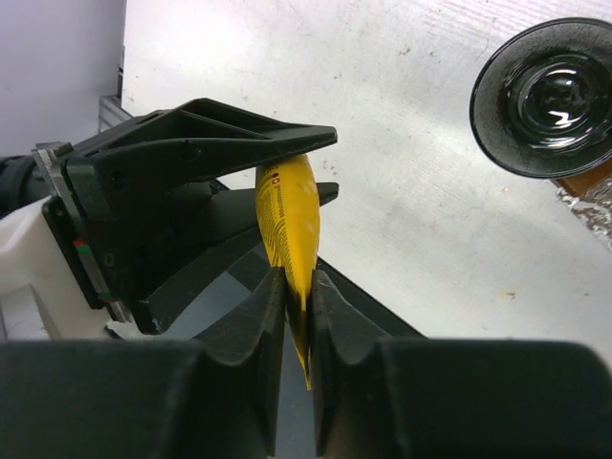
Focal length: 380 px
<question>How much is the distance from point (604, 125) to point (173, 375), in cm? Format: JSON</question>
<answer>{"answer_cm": 27.0}</answer>
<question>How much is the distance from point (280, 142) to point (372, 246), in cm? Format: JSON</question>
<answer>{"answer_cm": 29.8}</answer>
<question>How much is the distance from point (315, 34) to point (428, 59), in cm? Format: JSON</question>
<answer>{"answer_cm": 13.6}</answer>
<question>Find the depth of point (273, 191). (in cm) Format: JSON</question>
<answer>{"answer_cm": 16.4}</answer>
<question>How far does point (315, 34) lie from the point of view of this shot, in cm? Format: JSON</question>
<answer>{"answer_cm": 41.9}</answer>
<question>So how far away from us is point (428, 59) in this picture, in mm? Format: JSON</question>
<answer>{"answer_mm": 357}</answer>
